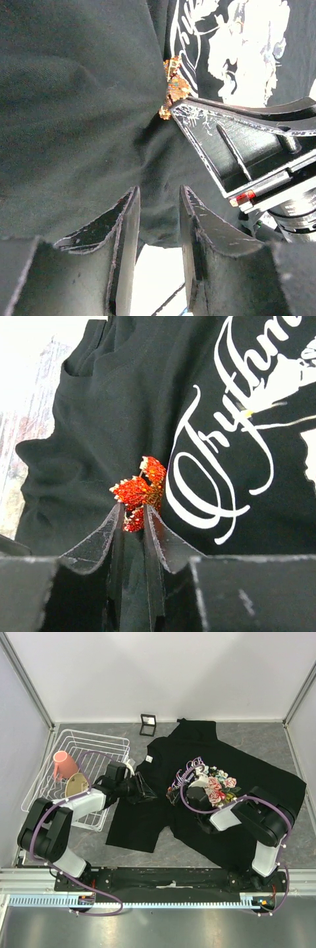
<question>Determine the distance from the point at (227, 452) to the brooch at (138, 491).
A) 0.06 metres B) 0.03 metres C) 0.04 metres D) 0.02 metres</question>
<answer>A</answer>
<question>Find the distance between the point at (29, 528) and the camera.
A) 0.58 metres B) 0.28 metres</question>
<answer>B</answer>
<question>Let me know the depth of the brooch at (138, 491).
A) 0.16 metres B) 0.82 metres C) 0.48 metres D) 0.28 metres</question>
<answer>A</answer>
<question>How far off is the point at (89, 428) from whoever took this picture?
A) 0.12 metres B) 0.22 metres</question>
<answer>B</answer>
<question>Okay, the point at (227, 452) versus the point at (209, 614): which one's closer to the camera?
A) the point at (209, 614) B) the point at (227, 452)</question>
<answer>A</answer>
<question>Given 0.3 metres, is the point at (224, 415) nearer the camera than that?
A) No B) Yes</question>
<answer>B</answer>
